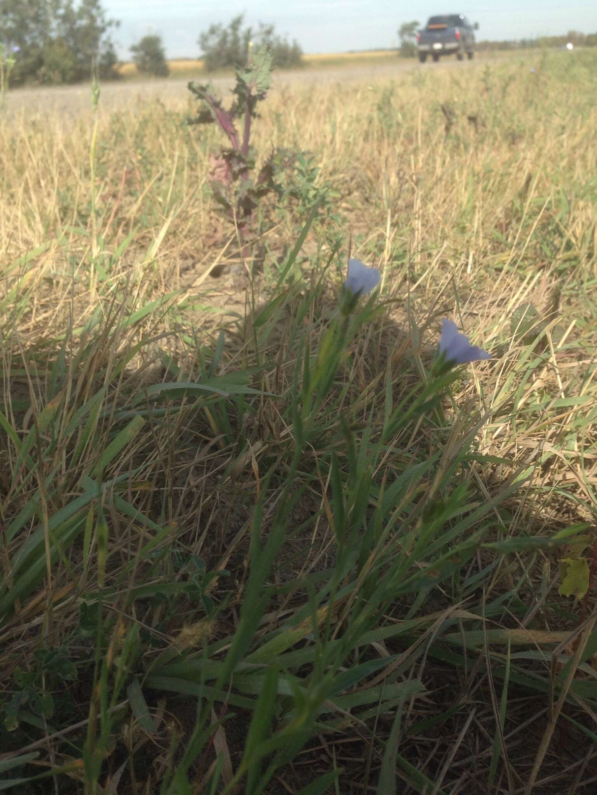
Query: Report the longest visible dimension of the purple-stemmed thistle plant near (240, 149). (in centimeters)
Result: approx. 32cm
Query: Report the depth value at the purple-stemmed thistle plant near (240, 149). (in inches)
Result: approx. 64in
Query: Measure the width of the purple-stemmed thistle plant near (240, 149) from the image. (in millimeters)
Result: approx. 182mm
